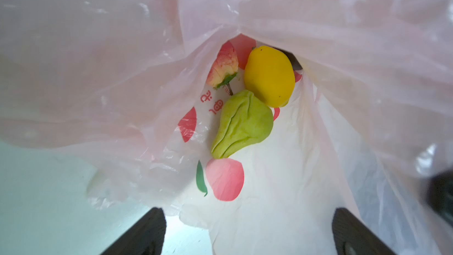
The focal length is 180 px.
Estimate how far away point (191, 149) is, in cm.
23.5
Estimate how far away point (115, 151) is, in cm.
19.2
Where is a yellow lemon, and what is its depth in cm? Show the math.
Location: (268, 75)
Edge pixels: (245, 68), (294, 85)
Size in the image = √((294 − 245)² + (85 − 68)²) = 52 px
True size ≈ 7.4 cm
Depth = focal length × true size ÷ size in the image = 180 × 7.4 ÷ 52 = 25.6 cm
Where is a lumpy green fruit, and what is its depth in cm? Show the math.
Location: (246, 121)
Edge pixels: (227, 101), (247, 145)
Size in the image = √((247 − 227)² + (145 − 101)²) = 48 px
True size ≈ 5.7 cm
Depth = focal length × true size ÷ size in the image = 180 × 5.7 ÷ 48 = 21.4 cm
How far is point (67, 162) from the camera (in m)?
0.172
